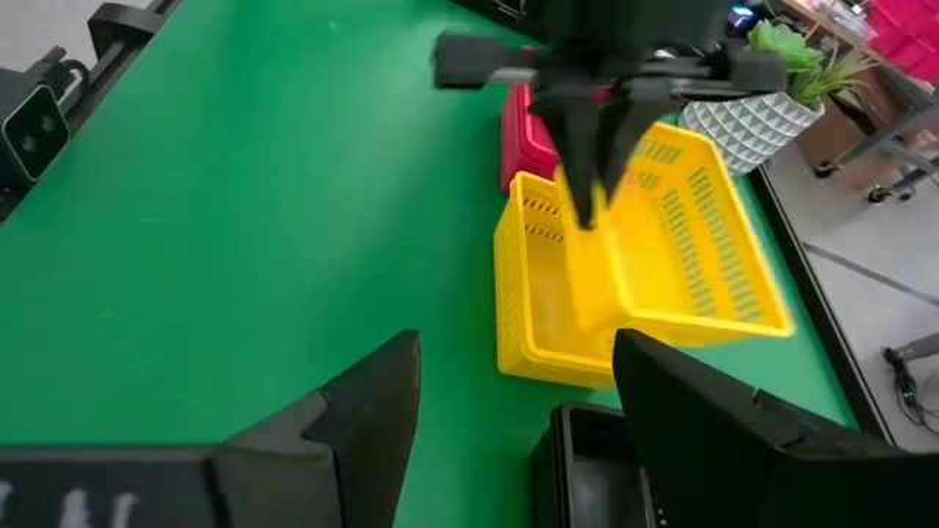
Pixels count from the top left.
Need the left-right offset of the yellow basket @ (x=669, y=276) wrt the fingertips. I need it in inches. Tell me briefly.
Best guess: 5.3 inches to the right.
Estimate depth: the yellow basket @ (x=669, y=276). I need it in inches. Tell me briefly.
It's roughly 13.8 inches from the lens.
